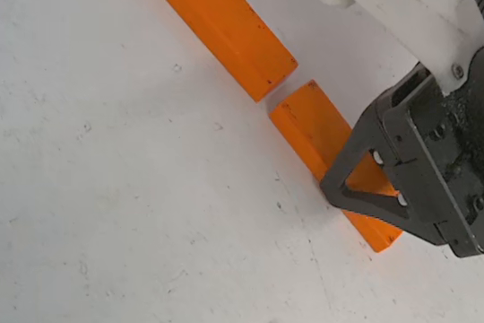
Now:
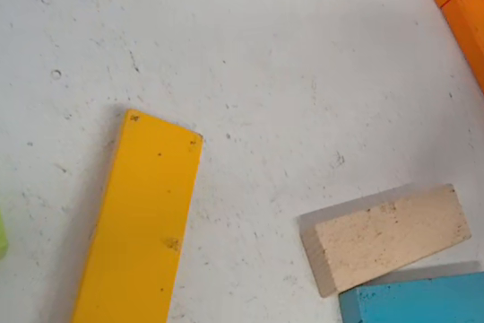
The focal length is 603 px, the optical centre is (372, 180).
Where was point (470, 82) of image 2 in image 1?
[301, 174]
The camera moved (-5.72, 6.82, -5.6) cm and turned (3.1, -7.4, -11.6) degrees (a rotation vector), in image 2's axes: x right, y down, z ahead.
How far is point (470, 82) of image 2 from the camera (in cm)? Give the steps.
In image 1: (301, 174)
Lens distortion: small, but non-square pixels can throw off triangulation
Depth: about 37.5 cm
